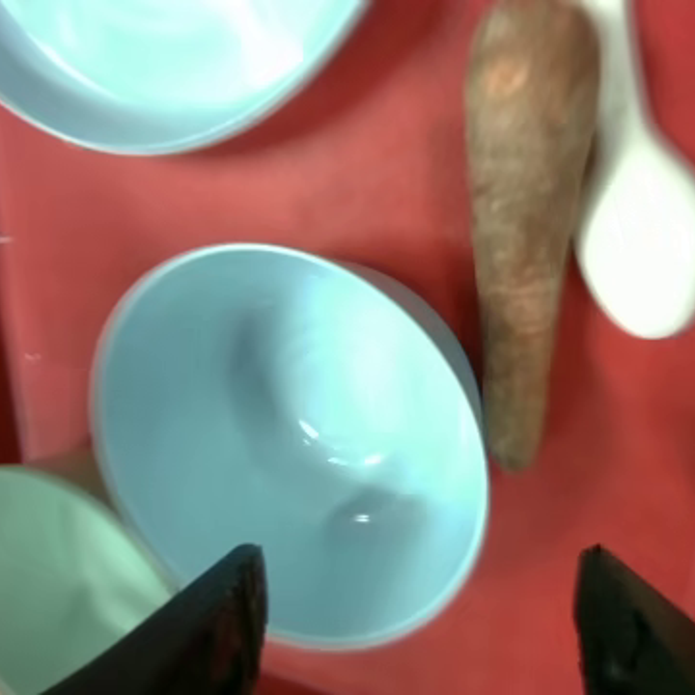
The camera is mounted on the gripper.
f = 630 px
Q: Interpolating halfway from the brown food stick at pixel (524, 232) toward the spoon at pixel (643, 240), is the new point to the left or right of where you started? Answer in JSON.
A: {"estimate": "right"}
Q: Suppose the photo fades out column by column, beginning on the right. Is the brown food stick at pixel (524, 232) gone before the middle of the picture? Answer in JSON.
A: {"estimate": "yes"}
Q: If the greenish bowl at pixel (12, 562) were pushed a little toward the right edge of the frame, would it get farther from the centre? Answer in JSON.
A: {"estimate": "no"}
